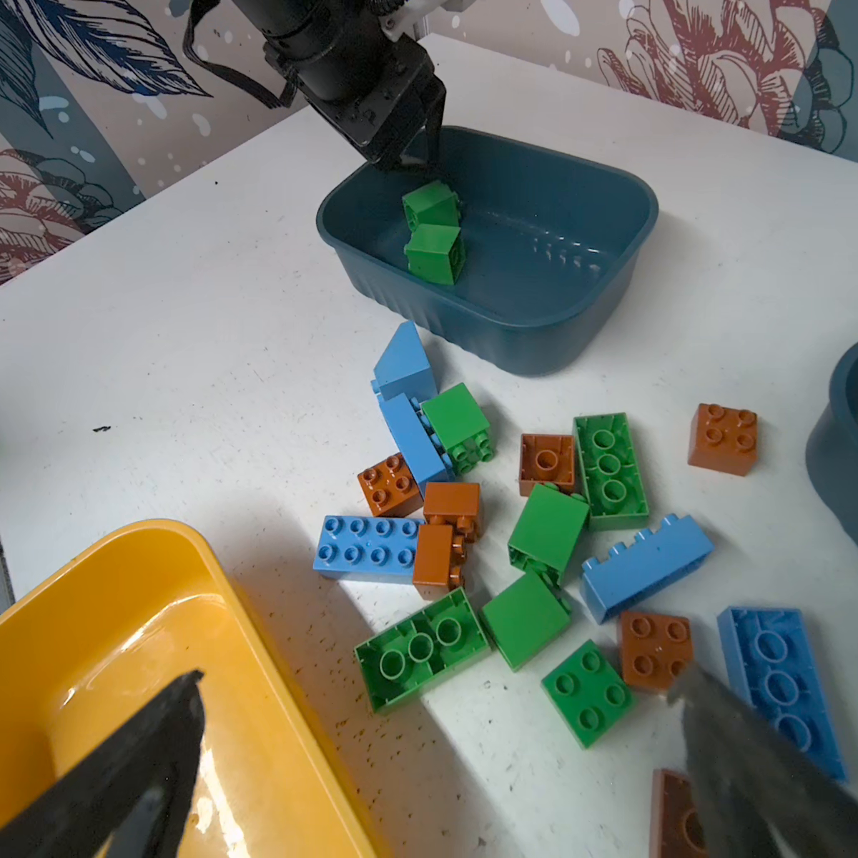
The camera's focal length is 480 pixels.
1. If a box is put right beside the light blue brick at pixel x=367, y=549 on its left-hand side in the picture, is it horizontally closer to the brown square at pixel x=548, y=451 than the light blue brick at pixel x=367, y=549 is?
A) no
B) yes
A
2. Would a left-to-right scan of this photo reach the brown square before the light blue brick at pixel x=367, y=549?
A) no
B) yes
A
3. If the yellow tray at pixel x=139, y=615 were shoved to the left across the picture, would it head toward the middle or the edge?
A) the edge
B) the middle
A
